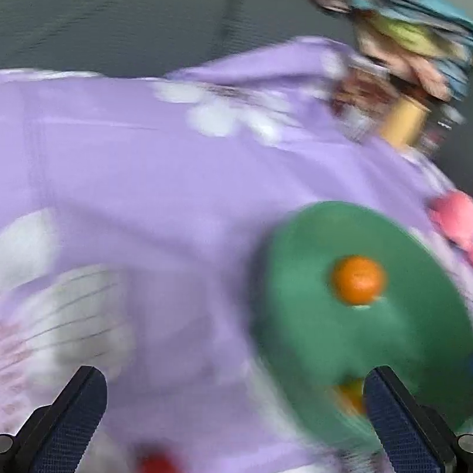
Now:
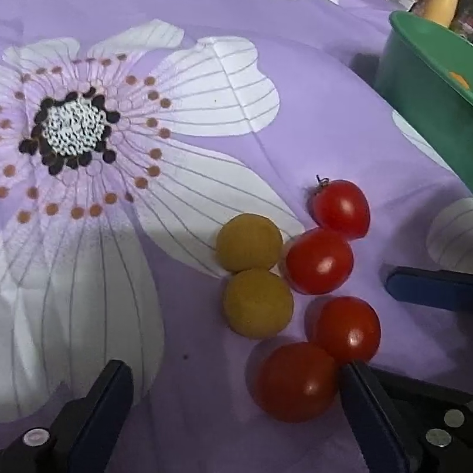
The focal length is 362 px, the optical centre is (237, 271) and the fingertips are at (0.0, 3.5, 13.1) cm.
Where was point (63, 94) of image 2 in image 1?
out of view
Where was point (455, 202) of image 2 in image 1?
[282, 472]
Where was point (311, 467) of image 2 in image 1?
out of view
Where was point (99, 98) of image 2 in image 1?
out of view
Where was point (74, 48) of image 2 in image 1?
out of view
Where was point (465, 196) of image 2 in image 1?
[298, 464]
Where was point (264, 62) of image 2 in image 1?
[136, 285]
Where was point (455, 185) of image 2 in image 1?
[288, 455]
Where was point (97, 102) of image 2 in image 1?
out of view
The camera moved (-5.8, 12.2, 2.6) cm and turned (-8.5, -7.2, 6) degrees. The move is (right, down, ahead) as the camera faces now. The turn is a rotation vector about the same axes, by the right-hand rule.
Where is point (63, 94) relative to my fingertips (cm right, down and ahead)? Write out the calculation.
Match in image 1: out of view, so can't triangulate
Depth by eye ≈ 15.4 cm
Right of the camera ≈ -8.9 cm
Down from the camera ≈ -9.1 cm
Offset = (right, down, depth) - fingertips = (-8.9, -9.1, 15.4) - (0.0, 3.5, 13.1) = (-8.9, -12.6, 2.3) cm
Would the fingertips close on that exact spot? no
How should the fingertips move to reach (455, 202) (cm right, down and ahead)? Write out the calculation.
Match in image 1: (282, 472)
Lens distortion: too large to triangulate
Depth by eye ≈ 17.5 cm
Right of the camera ≈ 12.2 cm
Down from the camera ≈ -3.9 cm
Offset = (right, down, depth) - fingertips = (12.2, -3.9, 17.5) - (0.0, 3.5, 13.1) = (12.2, -7.4, 4.4) cm
Would the fingertips close on that exact spot? no
